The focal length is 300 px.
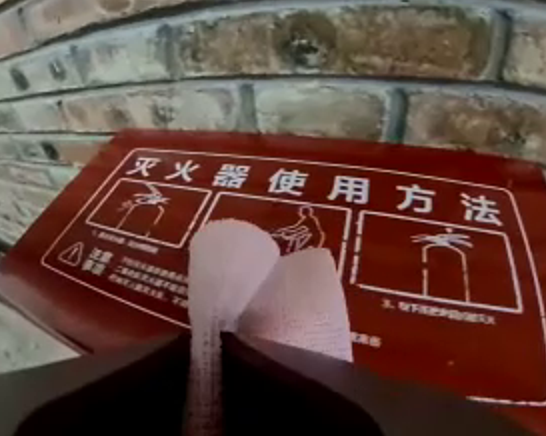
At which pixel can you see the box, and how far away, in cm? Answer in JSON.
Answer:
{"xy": [471, 291], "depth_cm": 13.5}

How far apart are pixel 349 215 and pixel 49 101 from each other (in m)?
0.367

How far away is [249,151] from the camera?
0.721 ft

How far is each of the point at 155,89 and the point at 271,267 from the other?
21.8 cm

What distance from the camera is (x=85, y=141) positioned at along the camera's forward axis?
32.5 cm

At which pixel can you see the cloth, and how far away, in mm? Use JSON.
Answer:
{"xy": [261, 287], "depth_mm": 116}

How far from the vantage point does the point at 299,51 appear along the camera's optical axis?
201 millimetres

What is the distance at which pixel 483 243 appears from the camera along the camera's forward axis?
0.495 ft

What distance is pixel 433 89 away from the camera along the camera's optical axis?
19.5cm

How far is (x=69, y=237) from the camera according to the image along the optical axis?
17.9 cm

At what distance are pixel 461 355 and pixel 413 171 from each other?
0.113 metres

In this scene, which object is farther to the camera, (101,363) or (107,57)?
(107,57)

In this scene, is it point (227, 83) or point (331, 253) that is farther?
point (227, 83)

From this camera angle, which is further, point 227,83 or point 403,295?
point 227,83

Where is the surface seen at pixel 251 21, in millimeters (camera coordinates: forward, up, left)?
(191, 141, 11)

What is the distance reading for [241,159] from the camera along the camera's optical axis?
214mm

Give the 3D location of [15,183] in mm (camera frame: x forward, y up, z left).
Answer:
(470, 63, 516)

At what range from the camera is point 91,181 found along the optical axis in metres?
0.217

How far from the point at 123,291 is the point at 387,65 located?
22.1 cm
